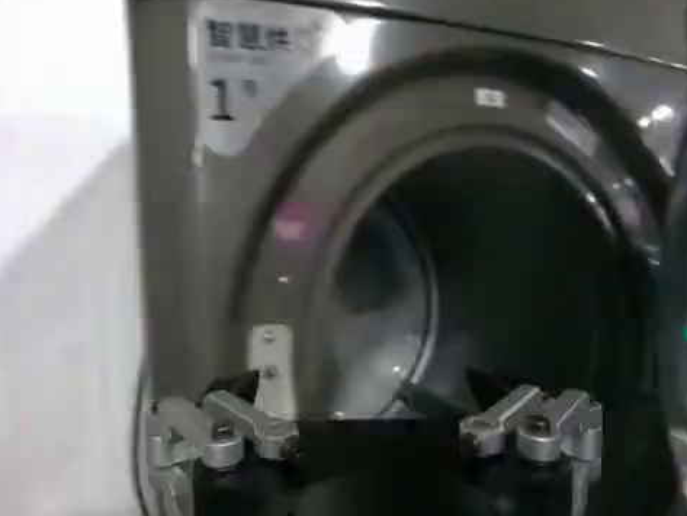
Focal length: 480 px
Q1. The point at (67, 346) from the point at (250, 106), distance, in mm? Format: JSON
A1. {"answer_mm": 897}

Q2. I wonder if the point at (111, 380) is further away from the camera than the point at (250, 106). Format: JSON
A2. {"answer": true}

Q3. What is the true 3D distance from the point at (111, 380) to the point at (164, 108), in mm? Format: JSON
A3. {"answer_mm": 879}

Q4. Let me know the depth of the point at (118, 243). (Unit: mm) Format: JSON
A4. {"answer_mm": 1103}

